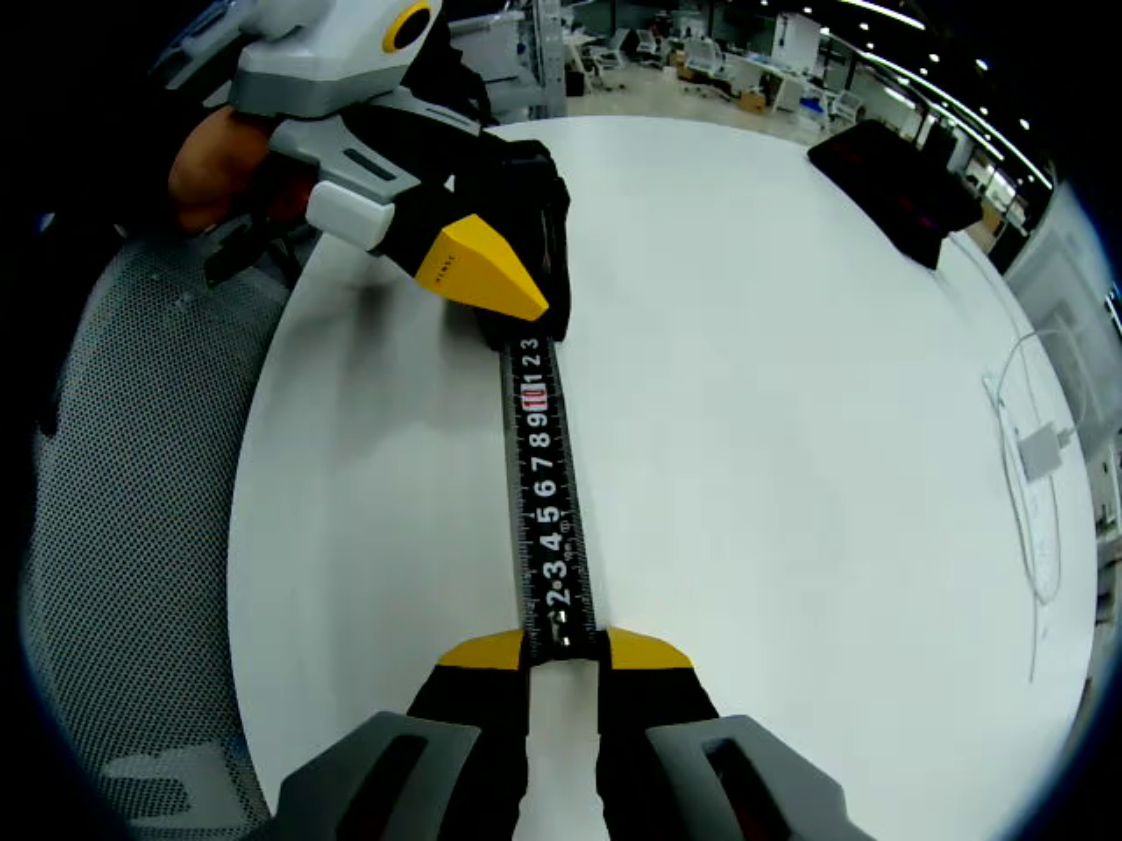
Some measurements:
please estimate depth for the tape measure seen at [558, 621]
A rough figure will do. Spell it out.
four inches

